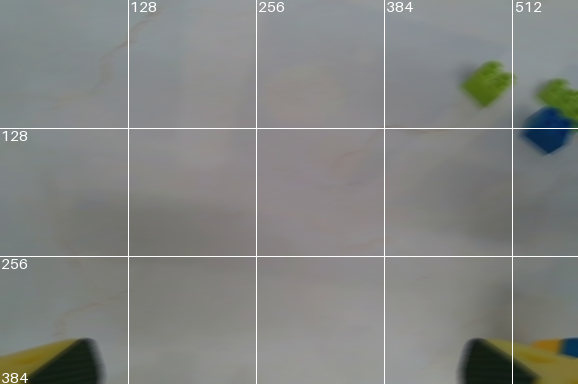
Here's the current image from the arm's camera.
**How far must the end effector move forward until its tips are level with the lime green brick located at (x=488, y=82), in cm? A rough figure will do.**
30

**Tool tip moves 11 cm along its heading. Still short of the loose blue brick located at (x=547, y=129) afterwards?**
Yes.

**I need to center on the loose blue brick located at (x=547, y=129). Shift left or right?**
right

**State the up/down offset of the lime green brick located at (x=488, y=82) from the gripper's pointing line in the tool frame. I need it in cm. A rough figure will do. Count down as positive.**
-4

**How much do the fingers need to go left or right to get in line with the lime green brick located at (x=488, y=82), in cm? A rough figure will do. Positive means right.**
19

